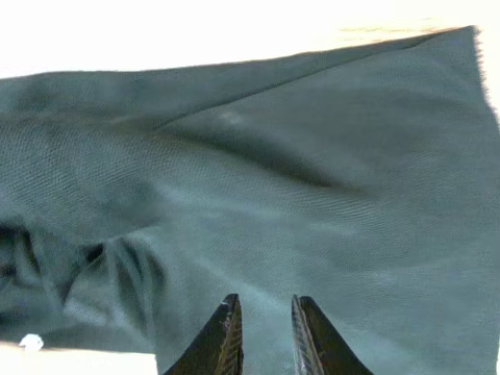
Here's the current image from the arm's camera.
Q: Estimate the sideways and vertical offset of the garment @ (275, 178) from the gripper's line of sight. Measure in meters. Use a full sentence.
A: In the wrist camera view, aligning the jaws with the garment takes a move of 0.000 m to the right and 0.009 m up.
Q: Along the approach axis, how far is the garment ahead of the jaws (meters)? Use a full sentence.
A: The approach-axis offset between the TCP and the garment is 0.072 m.
